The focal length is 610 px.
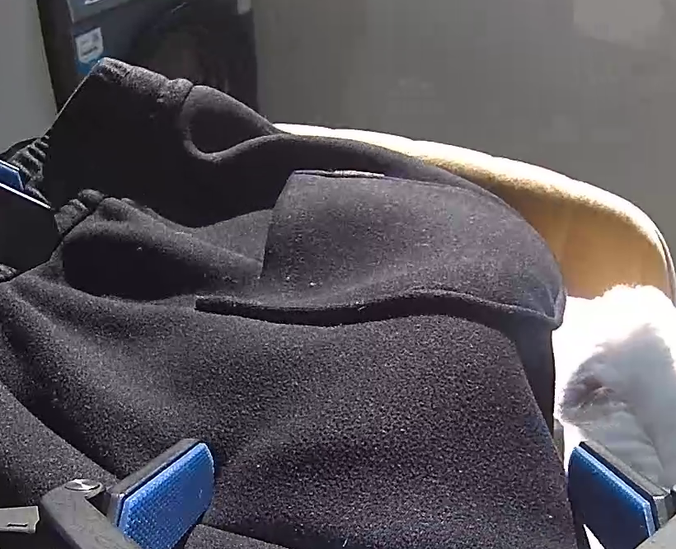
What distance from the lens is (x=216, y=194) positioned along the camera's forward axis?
257 millimetres

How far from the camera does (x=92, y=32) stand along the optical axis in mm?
1033

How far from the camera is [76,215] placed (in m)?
0.239

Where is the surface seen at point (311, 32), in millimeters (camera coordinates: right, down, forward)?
(-74, -597, 1441)

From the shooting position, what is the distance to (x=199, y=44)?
1.302m

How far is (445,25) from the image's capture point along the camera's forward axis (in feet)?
4.223

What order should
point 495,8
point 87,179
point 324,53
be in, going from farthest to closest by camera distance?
point 324,53 → point 495,8 → point 87,179

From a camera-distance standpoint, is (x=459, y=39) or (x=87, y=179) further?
(x=459, y=39)

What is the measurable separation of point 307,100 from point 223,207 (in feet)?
4.475

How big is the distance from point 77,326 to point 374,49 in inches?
52.97

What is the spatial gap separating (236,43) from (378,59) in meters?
0.349

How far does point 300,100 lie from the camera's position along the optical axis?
1.563 meters

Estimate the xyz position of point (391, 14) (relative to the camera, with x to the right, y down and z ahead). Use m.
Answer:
(0.112, -0.600, 1.329)

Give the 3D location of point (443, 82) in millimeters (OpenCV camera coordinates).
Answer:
(237, -450, 1371)

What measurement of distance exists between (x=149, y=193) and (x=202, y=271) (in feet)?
0.265

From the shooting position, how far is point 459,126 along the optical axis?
55.69 inches

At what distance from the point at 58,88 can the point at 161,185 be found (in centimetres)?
96.6

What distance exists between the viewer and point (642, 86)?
1160 mm

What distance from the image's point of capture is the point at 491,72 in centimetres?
130.6

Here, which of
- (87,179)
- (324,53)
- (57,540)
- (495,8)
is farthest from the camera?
(324,53)

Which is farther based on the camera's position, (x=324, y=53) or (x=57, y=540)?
(x=324, y=53)

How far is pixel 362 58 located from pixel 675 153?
0.763m

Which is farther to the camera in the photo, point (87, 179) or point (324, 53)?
point (324, 53)
